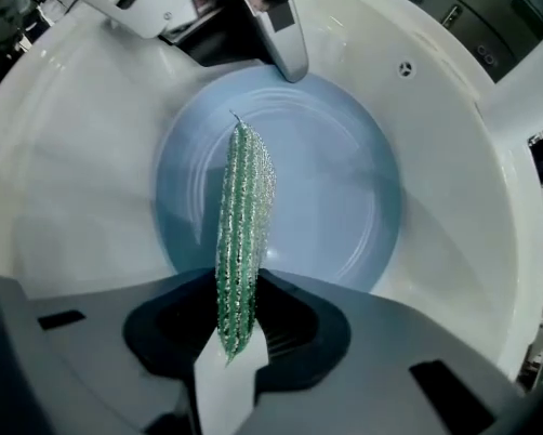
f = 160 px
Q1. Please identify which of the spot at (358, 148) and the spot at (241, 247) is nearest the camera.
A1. spot at (241, 247)

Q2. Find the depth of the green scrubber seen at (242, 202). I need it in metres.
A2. 0.084

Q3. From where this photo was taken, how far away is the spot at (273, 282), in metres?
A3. 0.086

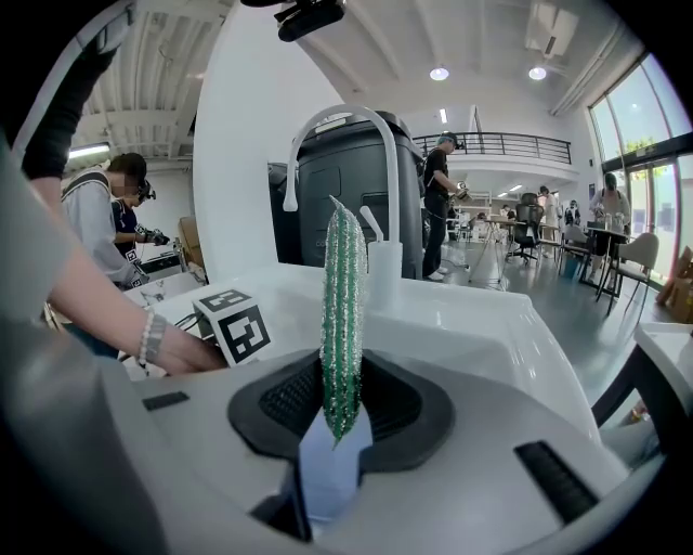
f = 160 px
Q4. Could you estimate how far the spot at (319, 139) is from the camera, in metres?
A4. 0.543

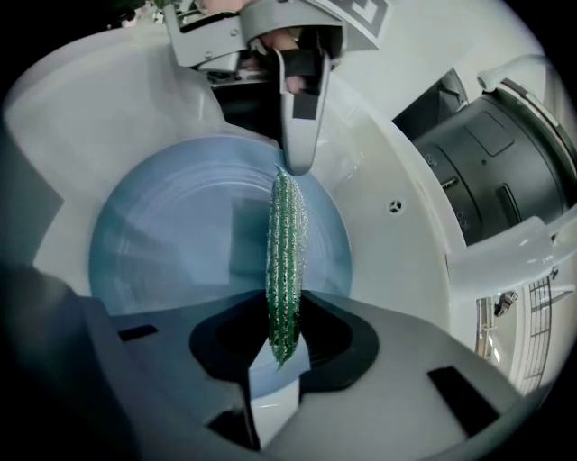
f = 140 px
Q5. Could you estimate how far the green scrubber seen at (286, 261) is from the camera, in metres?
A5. 0.083

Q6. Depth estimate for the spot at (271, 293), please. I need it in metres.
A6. 0.081

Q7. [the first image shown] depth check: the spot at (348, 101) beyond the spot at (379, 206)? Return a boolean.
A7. False

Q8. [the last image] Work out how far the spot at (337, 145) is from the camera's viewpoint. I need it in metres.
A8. 0.186

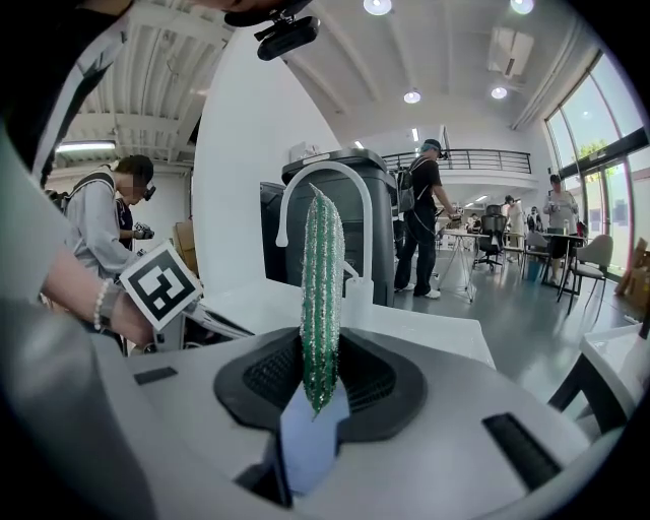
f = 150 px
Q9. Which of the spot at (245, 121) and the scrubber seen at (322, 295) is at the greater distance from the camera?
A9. spot at (245, 121)

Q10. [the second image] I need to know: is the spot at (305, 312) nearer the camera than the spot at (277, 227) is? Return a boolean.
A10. True

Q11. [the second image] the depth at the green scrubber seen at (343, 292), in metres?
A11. 0.087

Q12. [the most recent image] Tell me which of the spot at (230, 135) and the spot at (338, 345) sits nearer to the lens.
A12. spot at (338, 345)

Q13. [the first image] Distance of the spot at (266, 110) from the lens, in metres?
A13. 0.144

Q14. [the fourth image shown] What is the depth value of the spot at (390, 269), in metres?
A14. 0.675

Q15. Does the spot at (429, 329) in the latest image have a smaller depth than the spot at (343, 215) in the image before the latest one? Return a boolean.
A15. False

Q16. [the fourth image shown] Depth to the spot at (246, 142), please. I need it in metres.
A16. 0.529

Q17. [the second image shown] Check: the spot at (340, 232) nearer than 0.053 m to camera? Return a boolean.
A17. False

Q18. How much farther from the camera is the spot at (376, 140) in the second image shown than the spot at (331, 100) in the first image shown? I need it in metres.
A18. 0.345

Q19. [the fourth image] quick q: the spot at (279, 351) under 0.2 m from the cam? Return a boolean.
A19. True

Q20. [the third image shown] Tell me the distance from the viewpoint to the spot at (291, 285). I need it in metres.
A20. 0.081

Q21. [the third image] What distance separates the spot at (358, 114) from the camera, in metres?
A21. 0.239

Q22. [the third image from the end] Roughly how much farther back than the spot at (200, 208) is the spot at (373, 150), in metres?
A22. 0.124

